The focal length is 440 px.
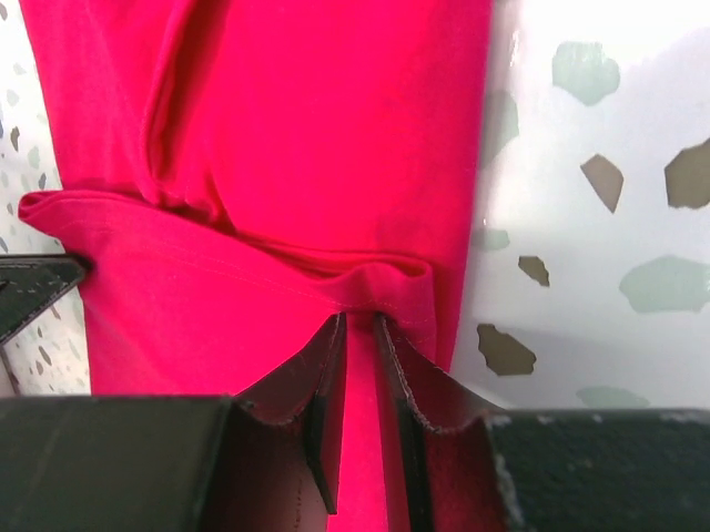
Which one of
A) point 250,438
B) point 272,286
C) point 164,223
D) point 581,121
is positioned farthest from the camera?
point 164,223

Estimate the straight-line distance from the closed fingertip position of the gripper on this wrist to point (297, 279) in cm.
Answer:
2.8

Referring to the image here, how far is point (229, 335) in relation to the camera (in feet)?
0.638

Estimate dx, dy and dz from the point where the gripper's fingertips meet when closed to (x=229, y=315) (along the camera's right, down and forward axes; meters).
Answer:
(-0.058, 0.001, 0.041)

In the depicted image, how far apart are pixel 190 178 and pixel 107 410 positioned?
0.516ft

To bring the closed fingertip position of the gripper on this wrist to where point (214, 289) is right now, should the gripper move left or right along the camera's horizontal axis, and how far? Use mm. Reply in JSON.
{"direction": "left", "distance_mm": 64}

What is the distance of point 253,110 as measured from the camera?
0.488ft

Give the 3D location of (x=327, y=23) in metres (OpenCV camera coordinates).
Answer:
(-0.010, -0.071, 0.124)

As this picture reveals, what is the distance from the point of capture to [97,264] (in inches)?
9.78

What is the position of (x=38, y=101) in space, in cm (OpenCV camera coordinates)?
(-18.2, -9.6, 24.1)

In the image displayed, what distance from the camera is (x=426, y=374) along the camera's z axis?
93mm

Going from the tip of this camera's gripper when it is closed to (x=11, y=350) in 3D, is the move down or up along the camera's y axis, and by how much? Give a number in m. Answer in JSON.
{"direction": "down", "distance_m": 0.062}

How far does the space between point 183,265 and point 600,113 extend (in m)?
0.172

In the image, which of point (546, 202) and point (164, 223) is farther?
point (164, 223)

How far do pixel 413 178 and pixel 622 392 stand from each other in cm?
8.2

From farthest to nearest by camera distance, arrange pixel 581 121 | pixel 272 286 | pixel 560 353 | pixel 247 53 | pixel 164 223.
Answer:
pixel 164 223 → pixel 272 286 → pixel 247 53 → pixel 560 353 → pixel 581 121

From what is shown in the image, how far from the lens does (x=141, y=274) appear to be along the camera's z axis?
8.79 inches

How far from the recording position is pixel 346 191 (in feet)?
0.454

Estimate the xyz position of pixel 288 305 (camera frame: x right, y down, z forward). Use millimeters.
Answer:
(-29, 12, 168)

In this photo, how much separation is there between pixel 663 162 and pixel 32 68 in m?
0.293

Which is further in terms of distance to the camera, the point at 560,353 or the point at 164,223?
the point at 164,223

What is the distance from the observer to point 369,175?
13.3 cm

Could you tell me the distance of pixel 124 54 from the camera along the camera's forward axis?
0.173 metres

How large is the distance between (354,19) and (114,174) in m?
0.149

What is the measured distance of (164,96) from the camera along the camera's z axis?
16.7 cm

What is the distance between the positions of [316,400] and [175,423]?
0.153 ft
